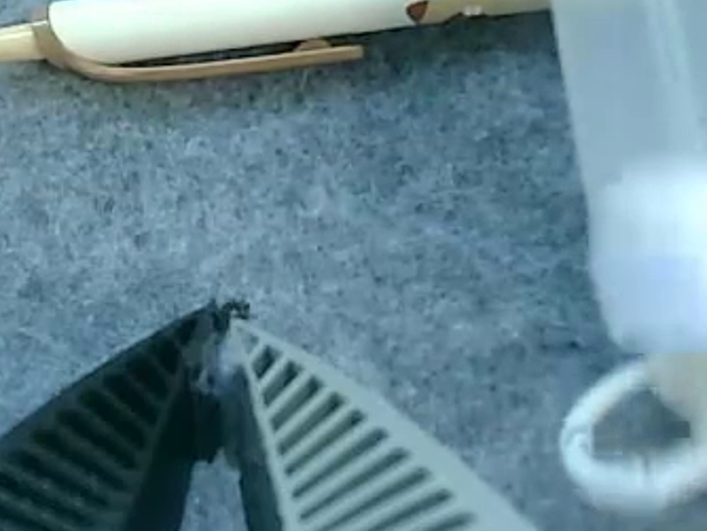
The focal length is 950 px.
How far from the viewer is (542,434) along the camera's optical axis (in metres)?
0.134

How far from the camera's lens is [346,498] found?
9.5cm

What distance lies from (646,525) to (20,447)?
0.080 m

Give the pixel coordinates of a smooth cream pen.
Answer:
(250, 26)

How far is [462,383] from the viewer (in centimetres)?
13.6

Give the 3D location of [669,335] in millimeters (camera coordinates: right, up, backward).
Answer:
(41, -9, -130)

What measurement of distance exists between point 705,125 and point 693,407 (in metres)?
0.038

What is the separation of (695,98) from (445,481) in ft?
0.228

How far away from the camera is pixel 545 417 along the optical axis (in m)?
0.135

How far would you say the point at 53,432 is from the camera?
0.103 metres

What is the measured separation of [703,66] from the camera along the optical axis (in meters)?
0.135

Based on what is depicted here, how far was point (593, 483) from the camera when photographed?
0.131m

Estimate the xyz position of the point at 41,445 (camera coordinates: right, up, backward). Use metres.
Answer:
(-0.033, -0.019, -0.100)

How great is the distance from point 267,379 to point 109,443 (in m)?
0.020

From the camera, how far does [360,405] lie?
108 millimetres
